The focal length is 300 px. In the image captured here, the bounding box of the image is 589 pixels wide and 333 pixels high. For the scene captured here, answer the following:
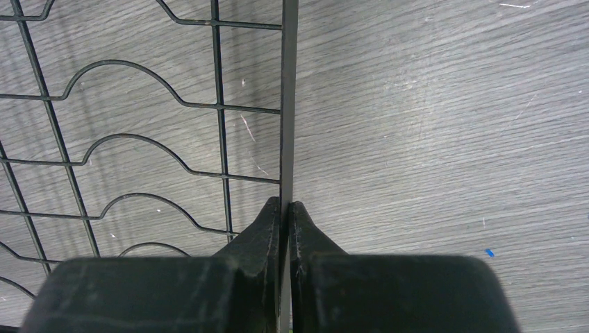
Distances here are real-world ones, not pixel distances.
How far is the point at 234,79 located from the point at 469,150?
132 mm

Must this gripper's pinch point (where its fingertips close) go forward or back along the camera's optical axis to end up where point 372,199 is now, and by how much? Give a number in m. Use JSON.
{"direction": "forward", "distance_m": 0.030}

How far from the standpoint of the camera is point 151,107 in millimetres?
170

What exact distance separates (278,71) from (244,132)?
3.9 centimetres

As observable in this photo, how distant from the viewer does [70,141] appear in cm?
18.4

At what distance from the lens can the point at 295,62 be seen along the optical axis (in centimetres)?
15.1

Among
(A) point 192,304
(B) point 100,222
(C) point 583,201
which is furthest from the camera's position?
(B) point 100,222

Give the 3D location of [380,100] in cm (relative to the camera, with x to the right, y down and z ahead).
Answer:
(4.7, -3.7, 15.7)

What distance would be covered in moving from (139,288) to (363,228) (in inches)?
6.69

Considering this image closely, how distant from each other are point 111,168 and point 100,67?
0.200 ft

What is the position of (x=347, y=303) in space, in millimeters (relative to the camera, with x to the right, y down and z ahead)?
(6, 14, 31)

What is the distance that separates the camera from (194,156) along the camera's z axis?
0.180 meters

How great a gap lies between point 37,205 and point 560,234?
33.7 cm

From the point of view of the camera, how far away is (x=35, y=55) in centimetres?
16.4

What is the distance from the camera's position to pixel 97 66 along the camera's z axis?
0.164 metres

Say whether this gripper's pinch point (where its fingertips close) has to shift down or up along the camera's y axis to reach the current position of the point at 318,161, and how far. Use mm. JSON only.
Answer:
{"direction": "up", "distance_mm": 23}

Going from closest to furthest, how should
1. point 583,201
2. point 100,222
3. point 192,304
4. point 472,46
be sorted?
point 192,304 → point 472,46 → point 583,201 → point 100,222

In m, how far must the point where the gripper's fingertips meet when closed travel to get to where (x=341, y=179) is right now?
0.044

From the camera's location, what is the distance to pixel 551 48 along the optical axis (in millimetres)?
140

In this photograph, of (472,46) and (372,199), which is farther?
(372,199)

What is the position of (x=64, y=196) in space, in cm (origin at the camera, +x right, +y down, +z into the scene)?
(-15.3, 1.8, 20.1)

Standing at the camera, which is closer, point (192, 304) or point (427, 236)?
point (192, 304)

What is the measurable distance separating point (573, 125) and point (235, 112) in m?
0.176

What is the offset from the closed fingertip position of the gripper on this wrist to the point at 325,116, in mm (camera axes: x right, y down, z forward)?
(22, -47, 13)

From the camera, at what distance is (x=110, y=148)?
0.183m

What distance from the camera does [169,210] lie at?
0.197m

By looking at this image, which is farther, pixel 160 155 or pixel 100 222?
pixel 100 222
